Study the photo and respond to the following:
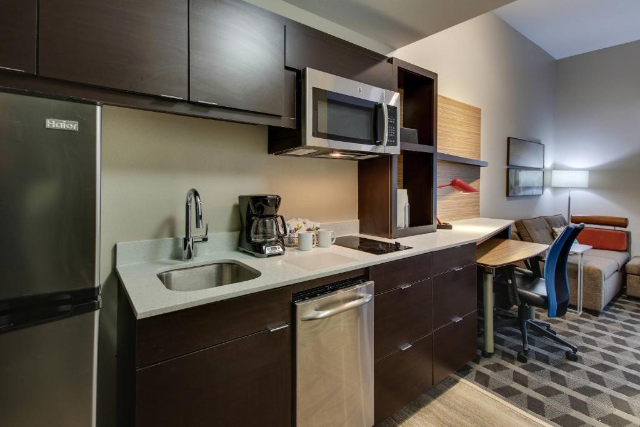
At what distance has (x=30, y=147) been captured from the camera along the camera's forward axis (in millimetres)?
844

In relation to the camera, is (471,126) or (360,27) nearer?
(360,27)

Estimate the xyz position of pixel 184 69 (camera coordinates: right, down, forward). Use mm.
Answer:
(-536, -569, 1230)

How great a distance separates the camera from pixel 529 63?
4449 millimetres

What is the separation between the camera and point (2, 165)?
807mm

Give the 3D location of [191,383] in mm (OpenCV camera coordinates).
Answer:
(-411, 545, 1000)

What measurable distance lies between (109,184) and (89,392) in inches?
33.2

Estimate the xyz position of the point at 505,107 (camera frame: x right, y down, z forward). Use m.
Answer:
(2.38, -1.37, 4.02)

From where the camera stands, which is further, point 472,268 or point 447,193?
point 447,193

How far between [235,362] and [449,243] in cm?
144

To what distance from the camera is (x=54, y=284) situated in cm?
89

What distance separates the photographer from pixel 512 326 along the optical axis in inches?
101

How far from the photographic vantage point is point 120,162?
4.66 feet

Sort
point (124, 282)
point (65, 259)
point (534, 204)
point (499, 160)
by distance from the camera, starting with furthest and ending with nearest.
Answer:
point (534, 204), point (499, 160), point (124, 282), point (65, 259)

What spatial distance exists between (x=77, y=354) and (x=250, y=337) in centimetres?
51

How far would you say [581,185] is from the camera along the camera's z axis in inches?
183

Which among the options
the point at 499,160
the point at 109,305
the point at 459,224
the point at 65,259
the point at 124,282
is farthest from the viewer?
the point at 499,160

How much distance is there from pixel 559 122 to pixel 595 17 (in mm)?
1683

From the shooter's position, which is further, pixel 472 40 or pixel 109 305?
pixel 472 40

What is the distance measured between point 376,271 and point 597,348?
232 cm

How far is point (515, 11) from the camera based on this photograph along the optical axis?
370cm

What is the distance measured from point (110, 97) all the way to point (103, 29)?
222 mm

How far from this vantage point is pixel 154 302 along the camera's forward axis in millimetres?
979
